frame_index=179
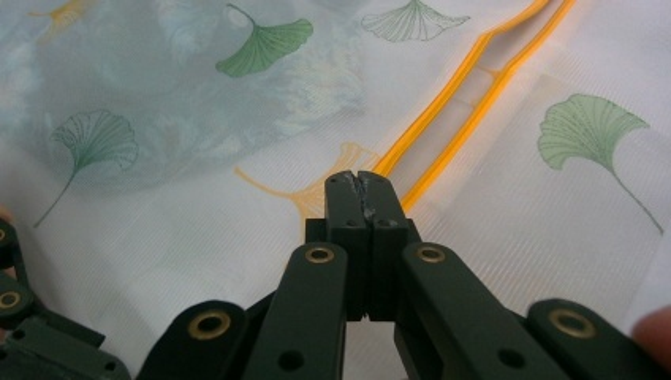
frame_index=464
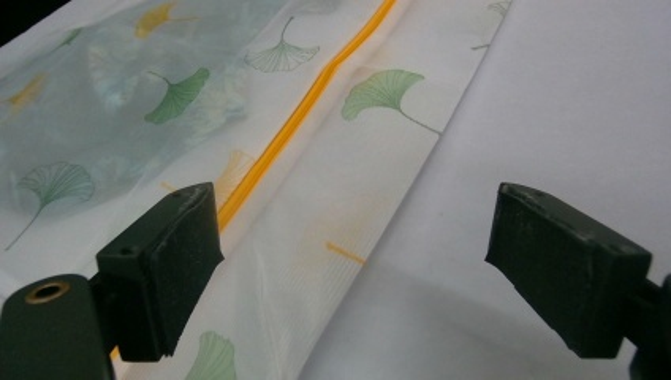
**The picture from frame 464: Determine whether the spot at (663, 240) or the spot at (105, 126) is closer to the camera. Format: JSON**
{"value": "spot at (663, 240)"}

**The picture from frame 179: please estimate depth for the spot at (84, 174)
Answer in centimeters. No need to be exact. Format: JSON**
{"value_cm": 17}

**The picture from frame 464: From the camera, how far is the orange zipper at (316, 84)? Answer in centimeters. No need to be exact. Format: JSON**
{"value_cm": 22}

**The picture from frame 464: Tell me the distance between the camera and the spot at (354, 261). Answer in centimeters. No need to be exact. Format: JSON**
{"value_cm": 15}

